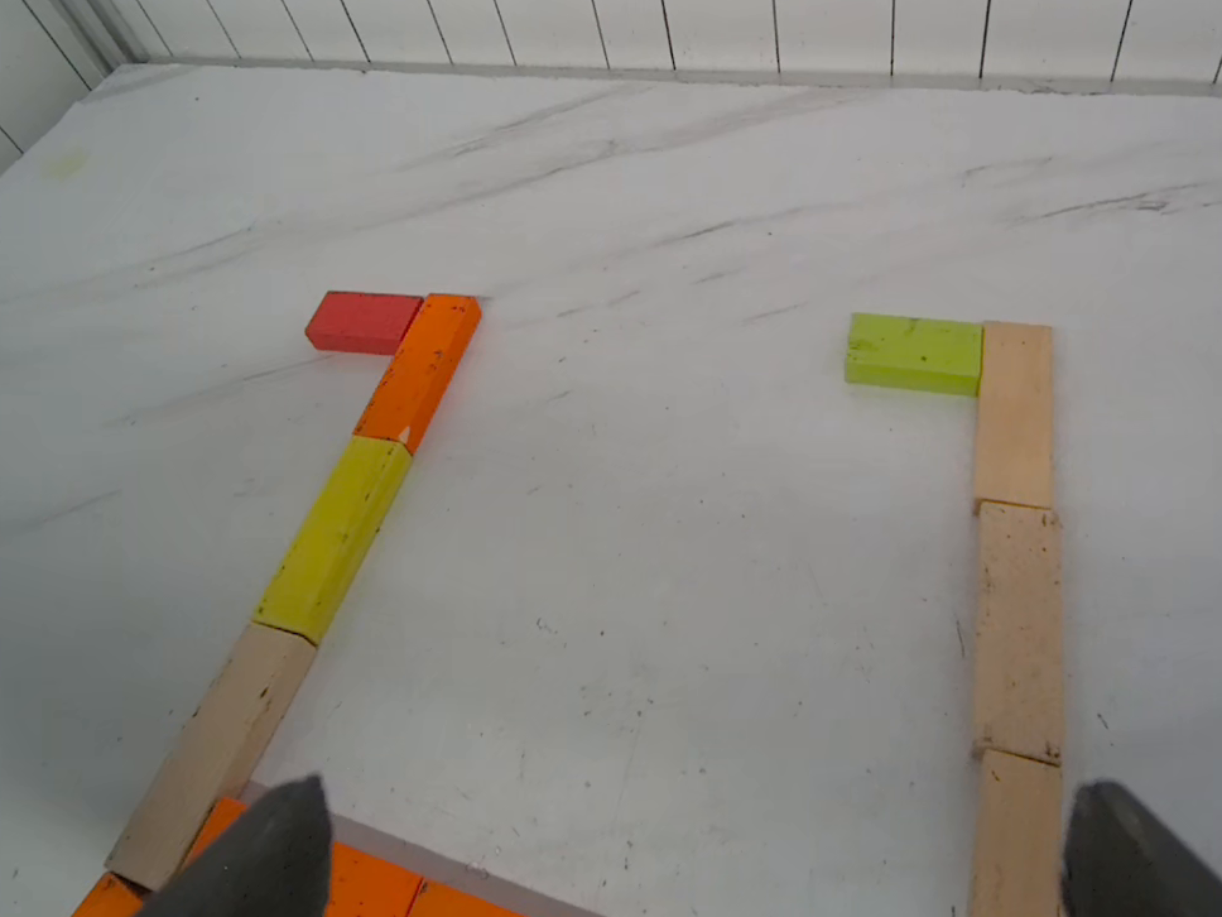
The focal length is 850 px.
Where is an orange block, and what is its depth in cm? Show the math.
Location: (438, 336)
Edge pixels: (386, 439), (456, 296)
Span in pixels = √((456 − 386)² + (439 − 296)²) = 159 px
Physical span ≈ 8.2 cm
Depth = focal length × physical span / span in pixels = 850 × 8.2 / 159 = 43.8 cm
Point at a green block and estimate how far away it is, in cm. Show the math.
Location: (900, 353)
Edge pixels: (849, 345), (982, 361)
Span in pixels = √((982 − 849)² + (361 − 345)²) = 134 px
Physical span ≈ 5.9 cm
Depth = focal length × physical span / span in pixels = 850 × 5.9 / 134 = 37.4 cm
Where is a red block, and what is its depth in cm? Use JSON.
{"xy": [362, 321], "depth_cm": 45.7}
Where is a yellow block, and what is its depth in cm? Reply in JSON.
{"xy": [303, 594], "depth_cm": 35.9}
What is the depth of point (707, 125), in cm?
53.9
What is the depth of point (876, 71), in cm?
55.6
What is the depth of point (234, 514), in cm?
40.8
